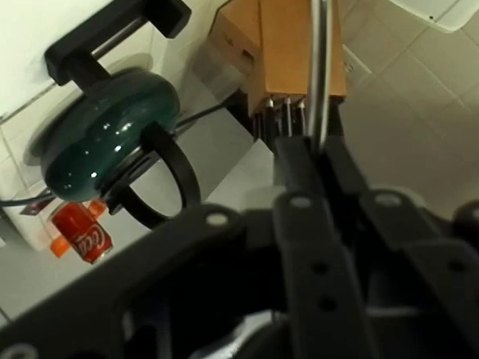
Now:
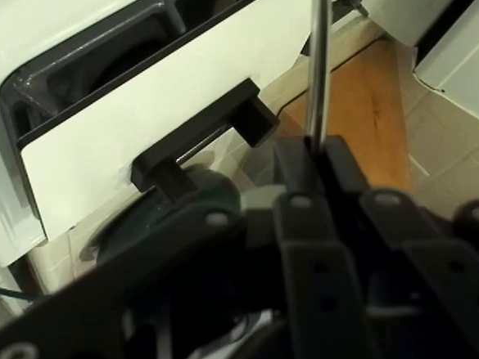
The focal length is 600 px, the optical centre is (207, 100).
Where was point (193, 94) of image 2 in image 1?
out of view
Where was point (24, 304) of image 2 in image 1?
out of view
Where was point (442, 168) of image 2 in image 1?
[382, 65]
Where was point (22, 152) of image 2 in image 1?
out of view
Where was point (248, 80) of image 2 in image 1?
out of view
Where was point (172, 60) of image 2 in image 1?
out of view
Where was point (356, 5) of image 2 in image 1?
out of view
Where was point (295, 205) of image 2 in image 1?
on the gripper
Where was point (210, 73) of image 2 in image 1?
out of view
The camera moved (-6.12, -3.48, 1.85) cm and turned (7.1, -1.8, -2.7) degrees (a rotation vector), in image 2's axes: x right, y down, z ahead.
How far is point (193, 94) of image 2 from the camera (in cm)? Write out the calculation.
In image 1: out of view, so can't triangulate
Depth: about 49.2 cm
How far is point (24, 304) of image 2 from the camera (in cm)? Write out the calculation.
In image 1: out of view, so can't triangulate
Depth: about 100.2 cm
